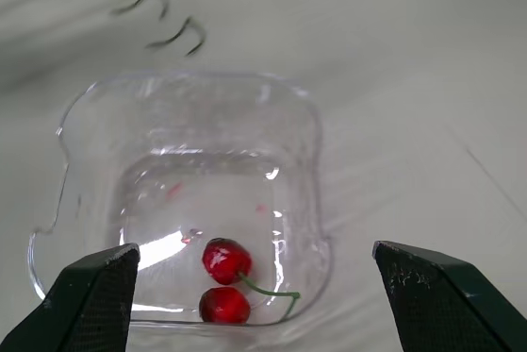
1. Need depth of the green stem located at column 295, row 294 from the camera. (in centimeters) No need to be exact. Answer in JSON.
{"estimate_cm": 24}
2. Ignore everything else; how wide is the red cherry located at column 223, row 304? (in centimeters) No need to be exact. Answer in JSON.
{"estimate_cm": 2}
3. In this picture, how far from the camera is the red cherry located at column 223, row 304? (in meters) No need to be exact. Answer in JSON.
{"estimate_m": 0.21}
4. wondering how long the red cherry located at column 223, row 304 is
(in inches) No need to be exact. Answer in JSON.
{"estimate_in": 1}
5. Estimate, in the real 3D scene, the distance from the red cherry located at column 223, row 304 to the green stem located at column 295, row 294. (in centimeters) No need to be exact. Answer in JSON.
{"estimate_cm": 6}
